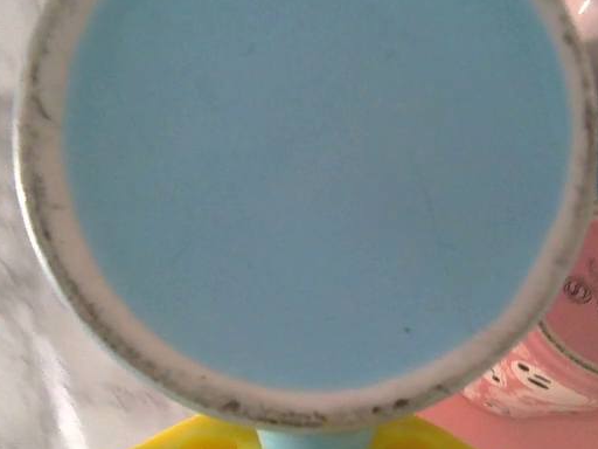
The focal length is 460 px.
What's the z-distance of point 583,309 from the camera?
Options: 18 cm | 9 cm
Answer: 18 cm
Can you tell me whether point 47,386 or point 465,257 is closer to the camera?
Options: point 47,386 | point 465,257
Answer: point 465,257
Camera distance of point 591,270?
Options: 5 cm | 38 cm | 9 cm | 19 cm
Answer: 19 cm
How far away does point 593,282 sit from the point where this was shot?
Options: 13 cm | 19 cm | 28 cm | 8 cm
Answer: 19 cm
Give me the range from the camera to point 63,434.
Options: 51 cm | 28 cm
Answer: 28 cm
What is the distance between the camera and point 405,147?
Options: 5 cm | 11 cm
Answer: 5 cm
